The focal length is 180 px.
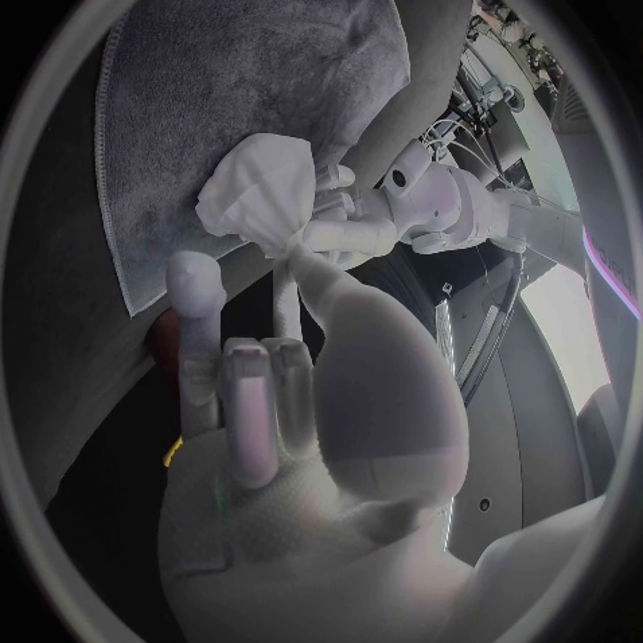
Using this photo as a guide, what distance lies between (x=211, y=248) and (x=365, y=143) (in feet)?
1.003

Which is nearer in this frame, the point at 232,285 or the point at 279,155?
the point at 279,155

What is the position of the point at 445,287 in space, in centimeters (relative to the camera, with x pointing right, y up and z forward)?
(185.2, 40.7, 230.5)

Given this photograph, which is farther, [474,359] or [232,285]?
[474,359]

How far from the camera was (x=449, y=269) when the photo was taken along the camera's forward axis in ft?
7.321

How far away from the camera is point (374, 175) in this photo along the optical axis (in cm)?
50.2

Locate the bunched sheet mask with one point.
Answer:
(257, 188)

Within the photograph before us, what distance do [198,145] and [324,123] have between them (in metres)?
0.149

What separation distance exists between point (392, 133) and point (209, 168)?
40.3 cm

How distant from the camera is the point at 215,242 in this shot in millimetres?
188

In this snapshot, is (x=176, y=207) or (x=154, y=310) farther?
(x=154, y=310)

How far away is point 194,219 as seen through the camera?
134 millimetres

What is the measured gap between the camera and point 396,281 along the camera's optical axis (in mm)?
1886

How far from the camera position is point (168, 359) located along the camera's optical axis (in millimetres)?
179

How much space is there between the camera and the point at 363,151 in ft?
0.983

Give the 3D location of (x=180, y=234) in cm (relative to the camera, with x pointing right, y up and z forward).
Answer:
(-13.1, 6.6, 13.1)

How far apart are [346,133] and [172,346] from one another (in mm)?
336

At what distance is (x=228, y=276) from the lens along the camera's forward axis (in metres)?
0.291
